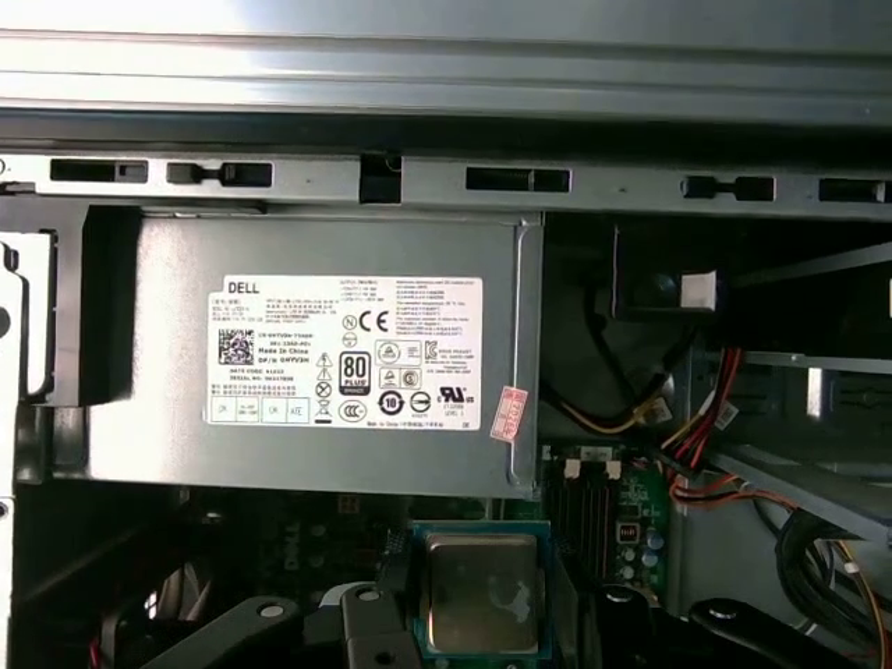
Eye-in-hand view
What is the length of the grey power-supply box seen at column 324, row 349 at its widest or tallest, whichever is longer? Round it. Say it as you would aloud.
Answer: eleven centimetres
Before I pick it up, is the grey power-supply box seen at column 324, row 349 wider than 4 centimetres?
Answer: yes
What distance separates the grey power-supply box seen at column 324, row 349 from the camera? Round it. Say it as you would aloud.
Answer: fifteen centimetres
